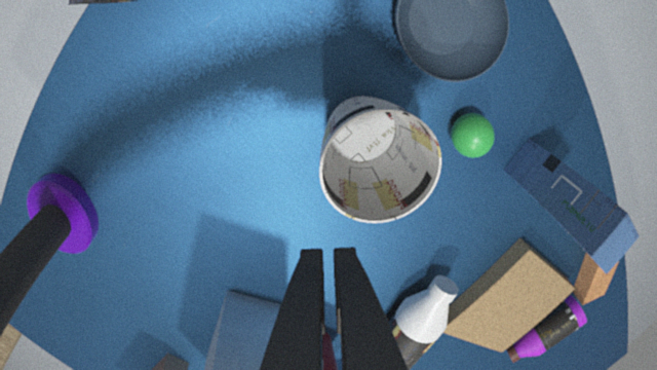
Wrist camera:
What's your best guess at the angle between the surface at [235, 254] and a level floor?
approx. 0°
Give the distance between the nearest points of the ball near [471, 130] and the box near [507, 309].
approx. 150 mm
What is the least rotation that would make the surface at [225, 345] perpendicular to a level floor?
approx. 0°
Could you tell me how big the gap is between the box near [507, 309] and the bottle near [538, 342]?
approx. 7 mm
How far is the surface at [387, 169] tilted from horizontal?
approx. 80°
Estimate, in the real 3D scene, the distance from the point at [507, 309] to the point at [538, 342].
approx. 113 mm
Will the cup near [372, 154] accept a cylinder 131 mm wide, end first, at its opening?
nope
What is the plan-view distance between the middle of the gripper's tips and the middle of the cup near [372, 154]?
approx. 41 mm
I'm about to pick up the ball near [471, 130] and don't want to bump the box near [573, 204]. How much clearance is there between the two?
approx. 49 mm
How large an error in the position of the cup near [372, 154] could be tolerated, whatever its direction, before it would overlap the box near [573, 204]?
approx. 113 mm
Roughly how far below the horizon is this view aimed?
approx. 61°
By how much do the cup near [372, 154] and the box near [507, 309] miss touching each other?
approx. 202 mm
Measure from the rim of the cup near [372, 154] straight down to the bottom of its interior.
approx. 74 mm
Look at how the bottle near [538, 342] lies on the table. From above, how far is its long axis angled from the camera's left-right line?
approx. 38°
